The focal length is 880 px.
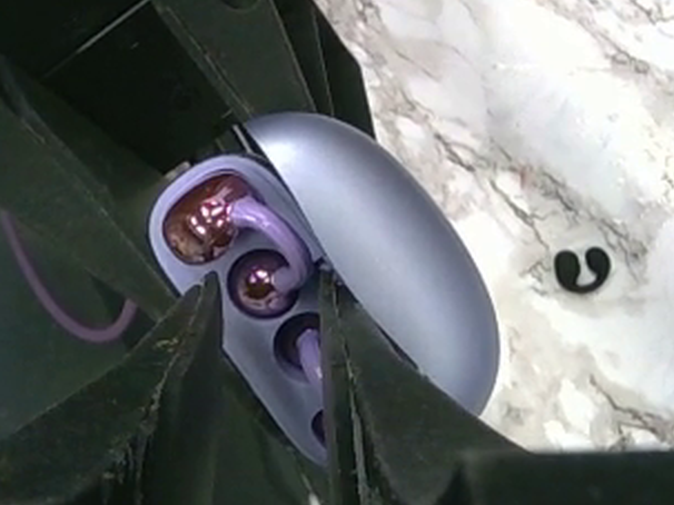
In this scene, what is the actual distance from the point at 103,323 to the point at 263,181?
413 mm

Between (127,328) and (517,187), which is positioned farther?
(127,328)

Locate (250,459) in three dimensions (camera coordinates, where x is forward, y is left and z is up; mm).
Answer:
(490, 48, -113)

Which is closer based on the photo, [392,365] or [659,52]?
[392,365]

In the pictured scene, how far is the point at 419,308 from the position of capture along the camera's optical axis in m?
0.152

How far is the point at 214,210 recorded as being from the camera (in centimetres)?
15.0

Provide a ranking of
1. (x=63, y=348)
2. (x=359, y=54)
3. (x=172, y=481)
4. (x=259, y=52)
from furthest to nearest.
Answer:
(x=63, y=348), (x=359, y=54), (x=259, y=52), (x=172, y=481)

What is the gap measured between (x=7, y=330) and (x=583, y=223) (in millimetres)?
365

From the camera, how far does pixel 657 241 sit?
43.2 centimetres

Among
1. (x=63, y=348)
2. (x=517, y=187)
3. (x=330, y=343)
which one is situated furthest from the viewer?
(x=63, y=348)

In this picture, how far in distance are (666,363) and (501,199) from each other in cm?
11.4

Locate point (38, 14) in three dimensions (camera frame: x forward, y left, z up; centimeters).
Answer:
(16.7, 5.9, 4.7)

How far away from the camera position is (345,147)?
0.154 metres

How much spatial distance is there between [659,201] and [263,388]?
331mm

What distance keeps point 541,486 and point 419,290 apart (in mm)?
117

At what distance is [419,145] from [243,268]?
0.343 m

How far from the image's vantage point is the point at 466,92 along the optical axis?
0.478 meters

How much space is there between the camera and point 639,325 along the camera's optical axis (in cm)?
43.0

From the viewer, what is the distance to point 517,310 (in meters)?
0.451

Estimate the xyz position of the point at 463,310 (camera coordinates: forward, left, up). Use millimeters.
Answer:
(155, -22, -10)

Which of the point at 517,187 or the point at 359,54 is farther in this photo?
the point at 359,54

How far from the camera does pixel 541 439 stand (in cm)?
43.9

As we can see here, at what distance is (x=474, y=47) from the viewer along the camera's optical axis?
48.1 centimetres
